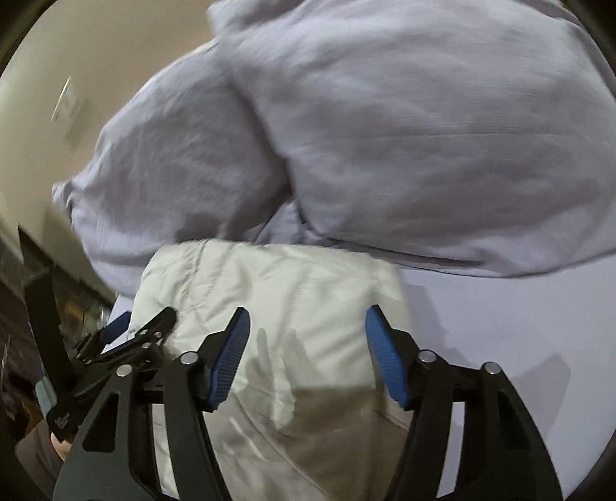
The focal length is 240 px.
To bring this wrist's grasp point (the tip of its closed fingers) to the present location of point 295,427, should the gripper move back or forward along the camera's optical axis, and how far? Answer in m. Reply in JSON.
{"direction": "back", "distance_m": 0.020}

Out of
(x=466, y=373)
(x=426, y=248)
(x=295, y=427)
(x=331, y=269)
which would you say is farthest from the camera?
(x=426, y=248)

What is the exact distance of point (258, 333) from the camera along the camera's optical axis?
14.9 cm

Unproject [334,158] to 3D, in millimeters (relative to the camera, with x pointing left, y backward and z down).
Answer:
(-23, -183, -76)

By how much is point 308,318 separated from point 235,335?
5.8cm

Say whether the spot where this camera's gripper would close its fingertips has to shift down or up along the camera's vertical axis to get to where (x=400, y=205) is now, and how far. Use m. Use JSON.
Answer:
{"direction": "up", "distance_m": 0.075}

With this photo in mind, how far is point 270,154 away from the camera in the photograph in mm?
256

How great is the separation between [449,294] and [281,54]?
26.8 cm

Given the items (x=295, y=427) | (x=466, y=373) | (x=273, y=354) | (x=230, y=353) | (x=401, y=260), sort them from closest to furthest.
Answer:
(x=466, y=373) → (x=230, y=353) → (x=295, y=427) → (x=273, y=354) → (x=401, y=260)

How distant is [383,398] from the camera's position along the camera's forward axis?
0.375 feet

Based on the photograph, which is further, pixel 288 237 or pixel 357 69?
pixel 288 237

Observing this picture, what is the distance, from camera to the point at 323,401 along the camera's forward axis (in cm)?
11.4

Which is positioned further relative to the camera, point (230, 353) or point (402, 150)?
point (402, 150)

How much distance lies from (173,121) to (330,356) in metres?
0.27

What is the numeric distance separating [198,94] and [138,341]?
237 mm

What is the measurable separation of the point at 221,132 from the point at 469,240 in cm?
27.5

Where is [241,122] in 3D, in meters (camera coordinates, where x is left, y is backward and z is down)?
(0.070, -0.224, -0.139)

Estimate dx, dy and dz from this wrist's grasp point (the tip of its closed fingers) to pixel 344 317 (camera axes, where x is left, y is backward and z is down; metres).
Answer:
(-0.022, -0.009, 0.003)

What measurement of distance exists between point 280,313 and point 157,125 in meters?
0.23

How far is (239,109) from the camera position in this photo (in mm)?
215

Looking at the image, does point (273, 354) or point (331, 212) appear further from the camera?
point (331, 212)

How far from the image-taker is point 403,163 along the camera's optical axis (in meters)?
0.15

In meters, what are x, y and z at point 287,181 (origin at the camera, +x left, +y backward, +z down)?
(0.024, -0.286, -0.087)

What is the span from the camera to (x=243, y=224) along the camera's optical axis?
0.29 metres

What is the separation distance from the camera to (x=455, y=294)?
21.2cm

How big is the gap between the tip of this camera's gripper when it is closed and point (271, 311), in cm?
3.6

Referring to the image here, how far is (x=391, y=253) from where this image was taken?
25.4 cm
